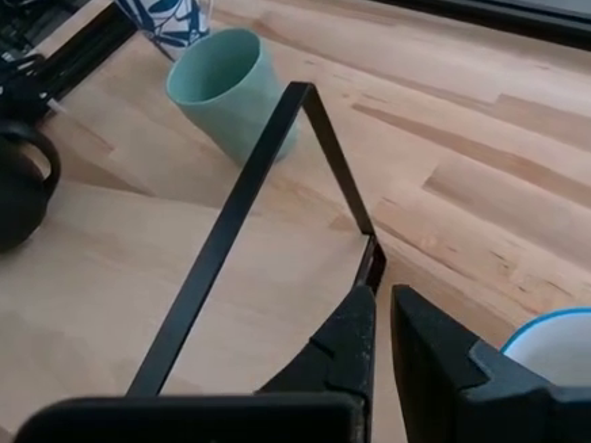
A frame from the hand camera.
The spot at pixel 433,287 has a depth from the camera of 30.3 cm.
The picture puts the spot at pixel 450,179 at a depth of 34.2 cm.
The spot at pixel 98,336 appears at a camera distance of 33.6 cm.
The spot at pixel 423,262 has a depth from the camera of 31.6 cm.
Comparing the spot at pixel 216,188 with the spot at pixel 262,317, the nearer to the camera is the spot at pixel 262,317.
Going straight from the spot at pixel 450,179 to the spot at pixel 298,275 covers 14.7 cm.
